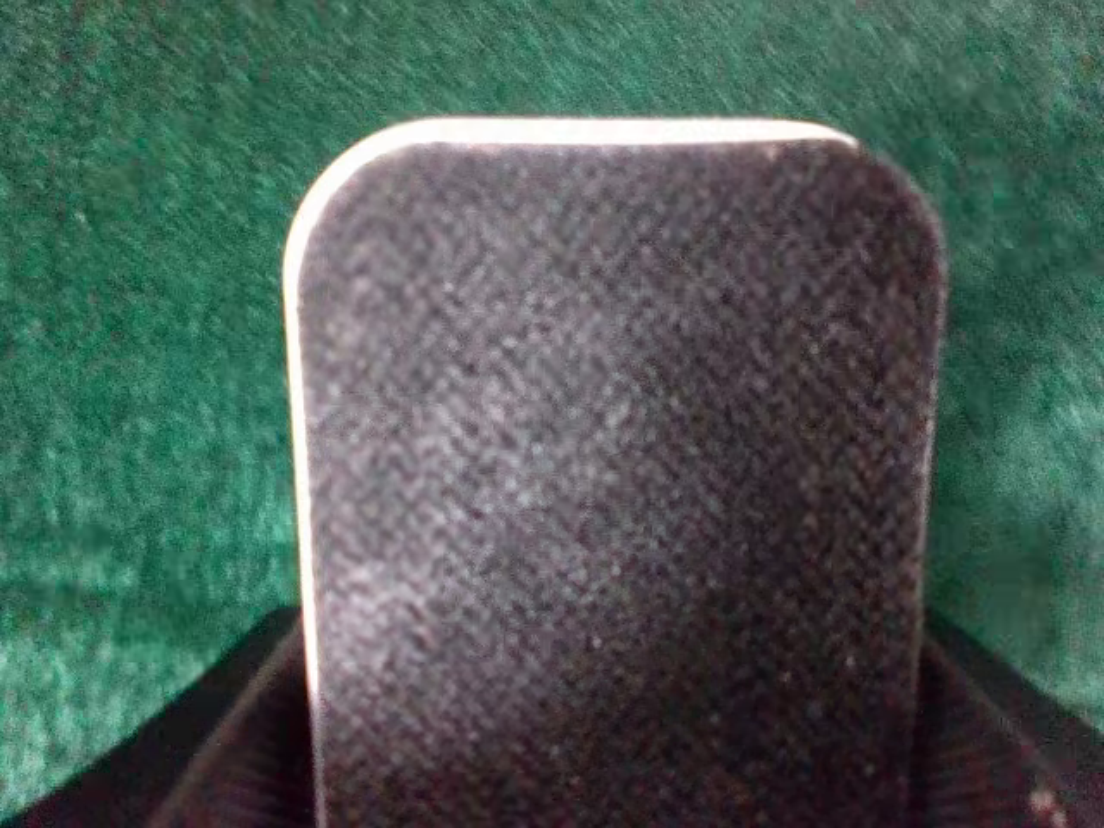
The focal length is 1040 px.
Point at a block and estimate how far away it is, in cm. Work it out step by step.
Position in the image: (621, 485)
Edges: (297, 472), (928, 472)
Size in pixels = 928 - 297 = 631 px
Real size: about 5.3 cm
Depth = focal length * real size / size in pixels = 1040 * 5.3 / 631 = 8.7 cm
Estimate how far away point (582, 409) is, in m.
0.09
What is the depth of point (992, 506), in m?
0.27
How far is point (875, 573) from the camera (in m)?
0.09
